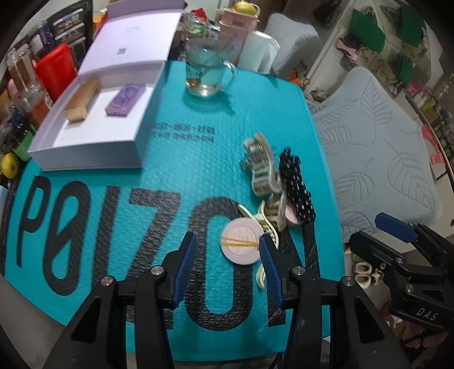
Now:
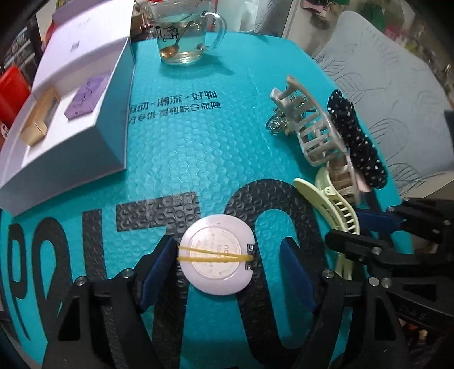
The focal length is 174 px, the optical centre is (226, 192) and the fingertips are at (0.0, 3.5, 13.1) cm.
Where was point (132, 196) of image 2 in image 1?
[143, 185]
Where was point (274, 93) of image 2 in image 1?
[247, 141]
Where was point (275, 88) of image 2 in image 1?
[249, 139]
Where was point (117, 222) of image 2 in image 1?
[130, 198]
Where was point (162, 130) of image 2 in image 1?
[171, 149]
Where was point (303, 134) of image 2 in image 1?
[258, 173]
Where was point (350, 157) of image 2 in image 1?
[285, 196]
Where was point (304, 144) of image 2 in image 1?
[254, 180]
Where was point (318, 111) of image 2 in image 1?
[268, 160]
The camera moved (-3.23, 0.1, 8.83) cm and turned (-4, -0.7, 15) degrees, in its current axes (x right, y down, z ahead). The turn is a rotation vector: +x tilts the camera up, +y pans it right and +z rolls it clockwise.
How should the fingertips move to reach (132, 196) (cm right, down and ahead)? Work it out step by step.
Match in image 1: (143, 185)
Lens distortion: noticeable, but triangulation still works here
Without the rotation = (143, 185) rotated by (4, 0.7, -15) degrees = (145, 194)
Disparity in x = 145 - 132 = 13 px
Pixels from centre = 145 - 226 = -81 px
Depth = (focal length * move right - pixels from centre * move ahead) / disparity = (174 * (-3.23) - (-81) * 8.83) / 13 = (-562.02 - (-715.23)) / 13 = 153.21 / 13 = 11.8 cm
Right of the camera ~ -7.0 cm
Down from the camera ~ 0.3 cm
Offset = (right, down, depth) - fingertips = (-7.0, 0.3, 11.8) - (0.0, 3.5, 13.1) = (-7.0, -3.2, -1.3) cm
Between the fingers? no
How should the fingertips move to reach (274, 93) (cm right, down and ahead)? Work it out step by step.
Match in image 1: (247, 141)
Lens distortion: too large to triangulate
Depth ~ 12.6 cm
Right of the camera ~ 4.1 cm
Down from the camera ~ -8.3 cm
Offset = (right, down, depth) - fingertips = (4.1, -8.3, 12.6) - (0.0, 3.5, 13.1) = (4.1, -11.8, -0.5) cm
Between the fingers? no
